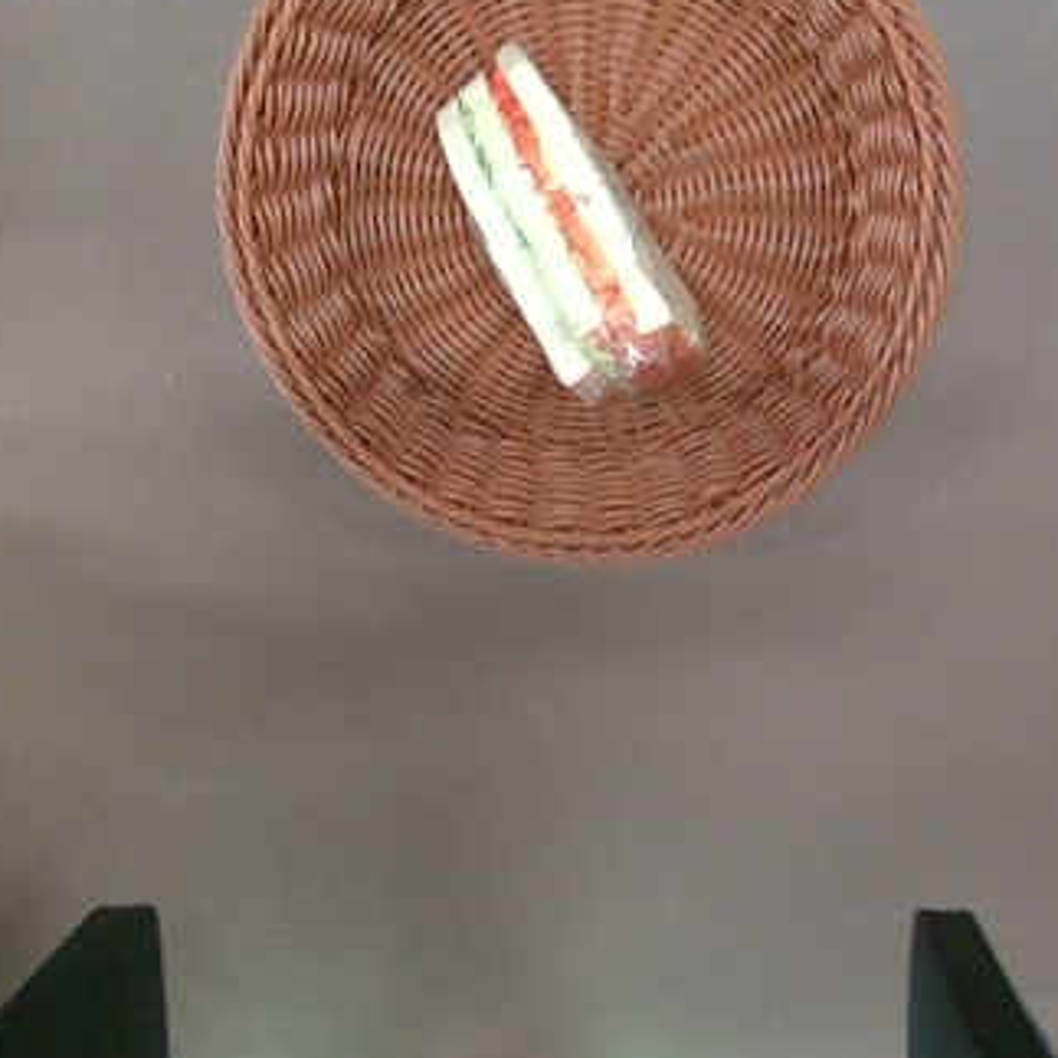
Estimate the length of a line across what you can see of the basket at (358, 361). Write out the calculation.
Actual size ≈ 29.0 cm
Edges: (217, 180), (958, 180)
Size in pixels = 958 - 217 = 741 px
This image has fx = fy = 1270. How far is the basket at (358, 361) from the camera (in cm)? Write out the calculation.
Distance from the camera = focal length · actual size / size in pixels = 1270 · 29.0 / 741 = 49.7 cm
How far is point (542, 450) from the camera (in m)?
0.571
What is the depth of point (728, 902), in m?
0.666
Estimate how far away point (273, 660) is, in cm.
62.4
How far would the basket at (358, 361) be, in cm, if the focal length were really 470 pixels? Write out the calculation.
Distance from the camera = focal length · actual size / size in pixels = 470 · 29.0 / 741 = 18.4 cm
